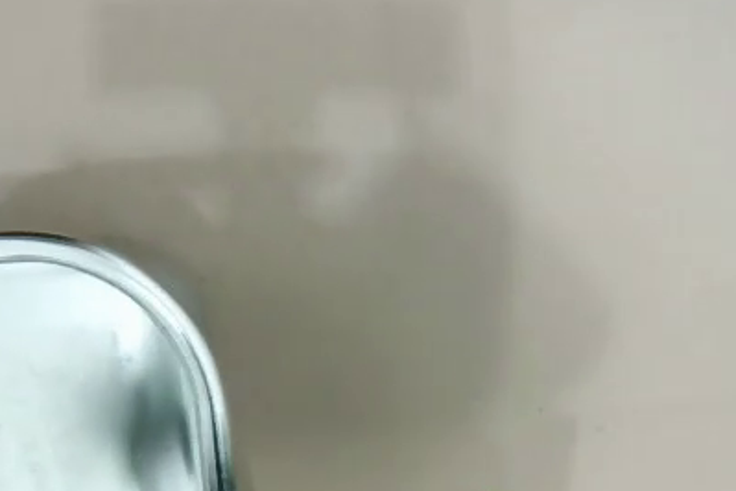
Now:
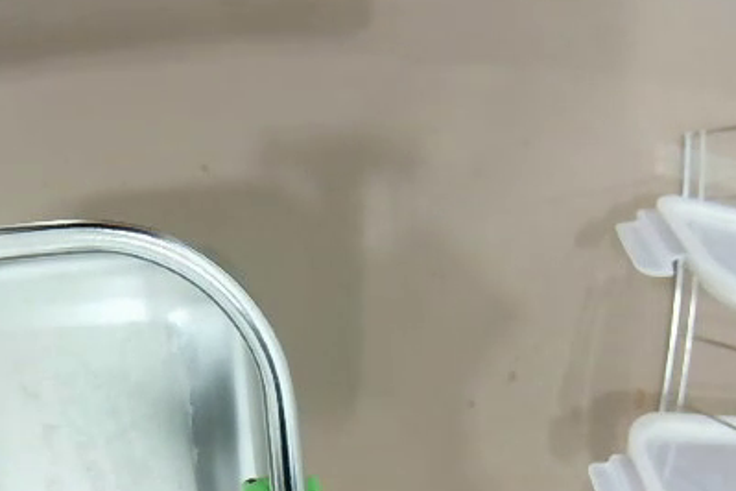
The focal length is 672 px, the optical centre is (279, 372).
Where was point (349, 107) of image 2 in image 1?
[424, 93]
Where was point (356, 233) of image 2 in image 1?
[450, 372]
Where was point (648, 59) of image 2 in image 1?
out of view
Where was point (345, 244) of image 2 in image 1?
[427, 396]
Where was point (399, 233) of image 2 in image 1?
[534, 363]
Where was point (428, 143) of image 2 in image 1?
[593, 167]
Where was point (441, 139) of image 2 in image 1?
[618, 158]
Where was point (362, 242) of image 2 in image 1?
[461, 389]
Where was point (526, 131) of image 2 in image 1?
out of view
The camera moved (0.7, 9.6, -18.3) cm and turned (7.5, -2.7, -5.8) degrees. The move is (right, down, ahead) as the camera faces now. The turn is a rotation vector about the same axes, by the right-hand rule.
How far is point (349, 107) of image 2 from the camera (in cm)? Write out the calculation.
Match in image 1: (424, 93)
Lens distortion: too large to triangulate
Depth by eye ≈ 32.3 cm
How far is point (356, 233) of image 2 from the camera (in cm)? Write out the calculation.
Match in image 1: (450, 372)
Lens distortion: small
With the camera's turn undone = (450, 372) rotated by (-7.5, 2.7, 5.8) degrees = (481, 480)
Shift in y = 480 - 233 = 247 px
Pixels from centre = 480 - 372 = 108 px
Depth = (focal length * move down - pixels from centre * move ahead) / shift = (672 * 9.6 - 108 * (-18.3)) / 247 = (6451.2 - (-1976.4)) / 247 = 8427.6 / 247 = 34.1 cm
